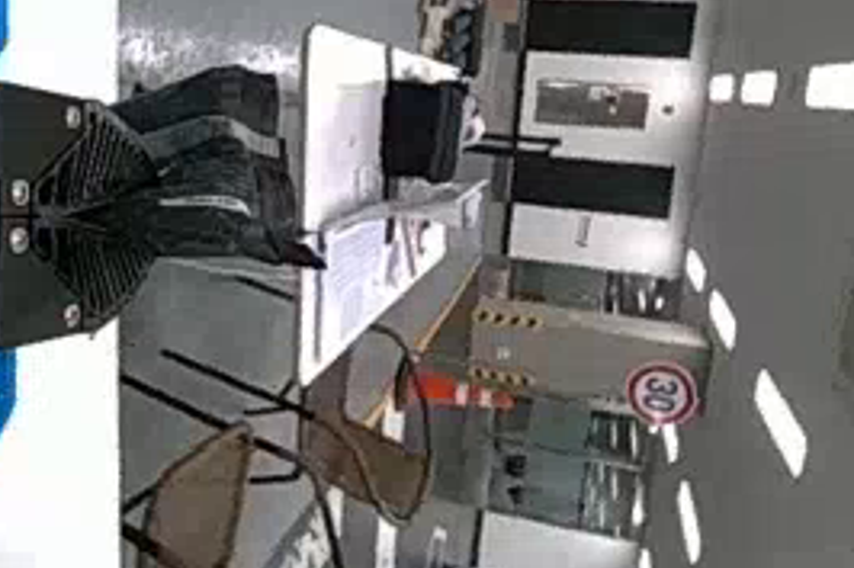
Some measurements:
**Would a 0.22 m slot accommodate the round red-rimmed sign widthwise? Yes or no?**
no

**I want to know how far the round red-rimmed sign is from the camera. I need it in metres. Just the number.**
4.87

